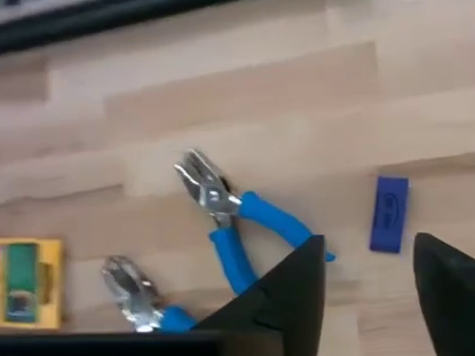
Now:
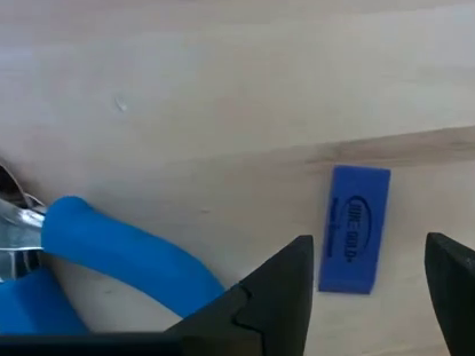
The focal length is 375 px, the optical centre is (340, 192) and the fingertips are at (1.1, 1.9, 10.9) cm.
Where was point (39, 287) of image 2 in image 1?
[233, 234]
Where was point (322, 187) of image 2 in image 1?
[373, 188]
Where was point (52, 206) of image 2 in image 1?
[243, 196]
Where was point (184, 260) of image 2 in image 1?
[297, 224]
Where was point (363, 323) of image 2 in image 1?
[396, 273]
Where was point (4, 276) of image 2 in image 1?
[222, 227]
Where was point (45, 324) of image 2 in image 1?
[234, 252]
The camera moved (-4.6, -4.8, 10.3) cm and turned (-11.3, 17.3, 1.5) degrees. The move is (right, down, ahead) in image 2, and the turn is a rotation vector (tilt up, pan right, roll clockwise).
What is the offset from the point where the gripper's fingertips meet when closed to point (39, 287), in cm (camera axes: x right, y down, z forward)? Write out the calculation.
Same point in image 1: (233, 234)
Lens distortion: small
Without the rotation = (233, 234) rotated by (11.3, -17.3, -1.5) degrees = (95, 165)
Disparity in y = 165 − 287 = -122 px
Pixels from centre = 165 − 192 = -27 px
Depth = (focal length × move down − pixels from centre × move ahead) ÷ disparity = (375 × (-4.8) − (-27) × 10.3) ÷ (-122) = (-1800 − (-278.1)) ÷ (-122) = -1521.9 ÷ (-122) = 12.5 cm
Right of the camera ≈ -10.2 cm
Down from the camera ≈ 3.3 cm
Offset = (right, down, depth) − fingertips = (-10.2, 3.3, 12.5) − (1.1, 1.9, 10.9) = (-11.3, 1.4, 1.6) cm
Between the fingers? no
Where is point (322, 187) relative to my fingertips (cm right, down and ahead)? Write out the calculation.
Same point in image 1: (373, 188)
Lens distortion: small
Without the rotation = (373, 188) rotated by (11.3, -17.3, -1.5) degrees = (256, 112)
Disparity in y = 112 − 187 = -75 px
Pixels from centre = 112 − 192 = -80 px
Depth = (focal length × move down − pixels from centre × move ahead) ÷ disparity = (375 × (-4.8) − (-80) × 10.3) ÷ (-75) = (-1800 − (-824)) ÷ (-75) = -976 ÷ (-75) = 13.0 cm
Right of the camera = (x − centre x) × depth ÷ focal length = (322 − 340) × 13.0 ÷ 375 = -0.6 cm
Down from the camera = (y − centre y) × depth ÷ focal length = (187 − 192) × 13.0 ÷ 375 = -0.2 cm
Offset = (right, down, depth) − fingertips = (-0.6, -0.2, 13.0) − (1.1, 1.9, 10.9) = (-1.7, -2.1, 2.1) cm
Between the fingers? no
